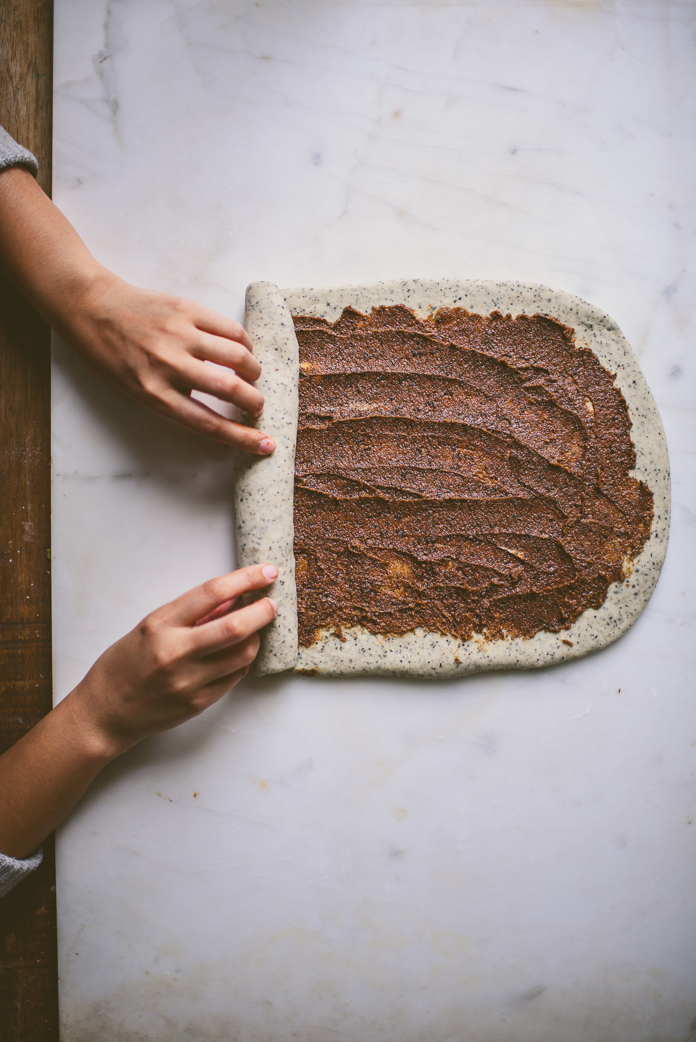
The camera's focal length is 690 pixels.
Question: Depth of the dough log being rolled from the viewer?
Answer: 46.5 centimetres

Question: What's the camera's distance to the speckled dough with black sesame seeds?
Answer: 49.1 centimetres

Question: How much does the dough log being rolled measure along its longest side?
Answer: 26.1 centimetres

